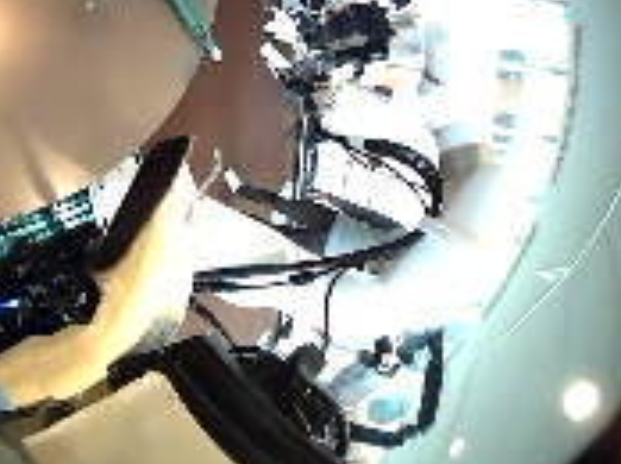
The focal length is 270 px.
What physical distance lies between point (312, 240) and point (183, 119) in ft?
3.733

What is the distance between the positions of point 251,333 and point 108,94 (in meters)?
4.301

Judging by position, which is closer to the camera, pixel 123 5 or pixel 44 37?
pixel 44 37

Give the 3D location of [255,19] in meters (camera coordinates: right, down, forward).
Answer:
(-0.364, -1.674, 1.686)

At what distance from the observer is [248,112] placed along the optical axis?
206.7cm

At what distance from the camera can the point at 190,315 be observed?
7.859 feet

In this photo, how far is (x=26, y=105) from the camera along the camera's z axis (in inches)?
7.85

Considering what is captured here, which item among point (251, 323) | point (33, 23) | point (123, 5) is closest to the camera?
point (33, 23)

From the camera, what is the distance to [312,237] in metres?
1.865

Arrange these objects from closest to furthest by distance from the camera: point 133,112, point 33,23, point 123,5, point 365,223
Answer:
point 33,23 → point 123,5 → point 133,112 → point 365,223

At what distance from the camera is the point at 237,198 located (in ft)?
7.767

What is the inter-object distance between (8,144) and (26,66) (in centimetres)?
11.5

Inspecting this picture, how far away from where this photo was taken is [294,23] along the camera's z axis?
371mm

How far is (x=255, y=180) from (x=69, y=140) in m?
2.346

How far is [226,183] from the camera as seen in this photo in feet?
7.025

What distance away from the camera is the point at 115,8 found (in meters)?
0.241

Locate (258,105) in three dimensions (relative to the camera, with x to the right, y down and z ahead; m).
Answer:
(-0.430, -1.101, 2.197)

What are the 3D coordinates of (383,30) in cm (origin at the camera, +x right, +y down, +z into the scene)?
(14.0, -30.0, 35.8)

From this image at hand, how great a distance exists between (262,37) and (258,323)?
3923mm

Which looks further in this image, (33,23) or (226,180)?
(226,180)

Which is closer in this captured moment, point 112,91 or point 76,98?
point 76,98

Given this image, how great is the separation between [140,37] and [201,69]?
1337 mm

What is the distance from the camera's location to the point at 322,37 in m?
0.357
